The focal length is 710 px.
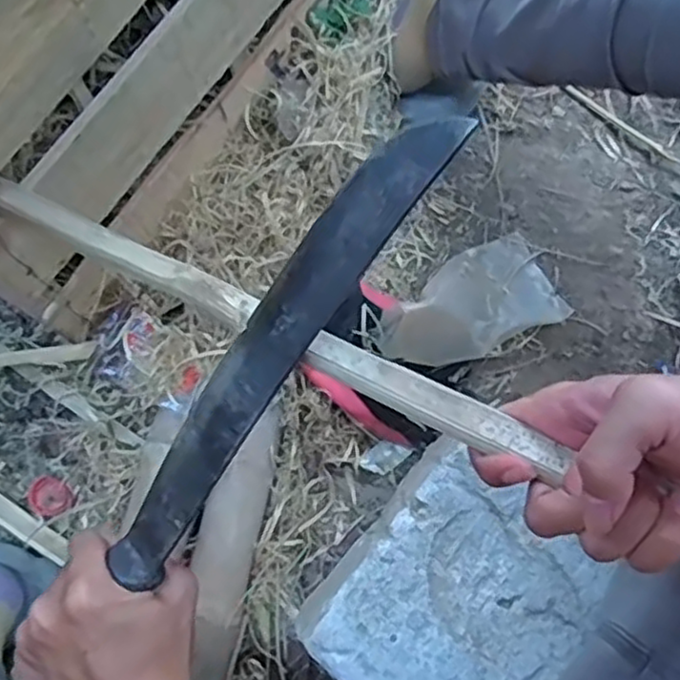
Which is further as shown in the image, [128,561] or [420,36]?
[420,36]

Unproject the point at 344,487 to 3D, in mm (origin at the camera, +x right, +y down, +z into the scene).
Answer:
(4, 124, 590)

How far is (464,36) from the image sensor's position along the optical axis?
1.860ft

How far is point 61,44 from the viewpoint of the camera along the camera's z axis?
0.37 m

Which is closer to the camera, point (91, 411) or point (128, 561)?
point (128, 561)

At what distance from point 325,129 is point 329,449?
26.5cm

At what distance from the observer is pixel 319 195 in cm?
61.0

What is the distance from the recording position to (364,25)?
63.3 centimetres

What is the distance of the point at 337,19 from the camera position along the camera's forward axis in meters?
0.63

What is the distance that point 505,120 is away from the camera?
68.7 cm

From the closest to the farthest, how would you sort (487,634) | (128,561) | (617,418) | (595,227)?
(617,418) < (128,561) < (487,634) < (595,227)

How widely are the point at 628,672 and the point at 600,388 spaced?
148 mm

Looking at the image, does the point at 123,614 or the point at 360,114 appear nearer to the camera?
the point at 123,614

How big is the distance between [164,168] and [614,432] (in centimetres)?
42.5

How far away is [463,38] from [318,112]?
129 mm

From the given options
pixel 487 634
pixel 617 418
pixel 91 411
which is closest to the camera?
pixel 617 418

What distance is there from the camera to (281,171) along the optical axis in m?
0.60

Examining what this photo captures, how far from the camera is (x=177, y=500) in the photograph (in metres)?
0.37

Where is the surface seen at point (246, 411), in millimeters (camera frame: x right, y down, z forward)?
(-46, 35, 348)

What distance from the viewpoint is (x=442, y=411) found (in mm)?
326

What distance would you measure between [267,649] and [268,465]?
142 mm

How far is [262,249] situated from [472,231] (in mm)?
192

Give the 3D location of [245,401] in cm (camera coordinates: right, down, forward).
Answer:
(-4.6, 3.0, 34.9)
